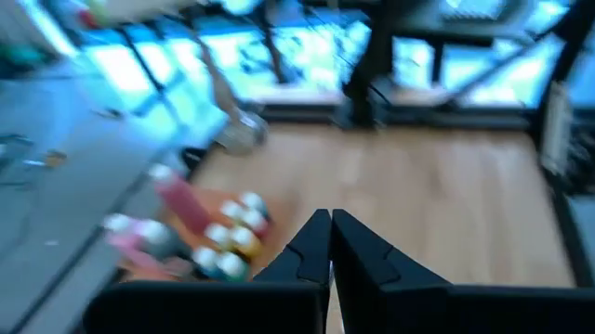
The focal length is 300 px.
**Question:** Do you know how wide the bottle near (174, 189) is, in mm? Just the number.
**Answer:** 50

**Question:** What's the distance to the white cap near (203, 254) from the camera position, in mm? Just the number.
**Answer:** 445

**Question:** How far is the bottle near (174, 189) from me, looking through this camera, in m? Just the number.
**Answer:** 0.519

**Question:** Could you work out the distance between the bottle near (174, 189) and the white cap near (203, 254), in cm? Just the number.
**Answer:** 13.9

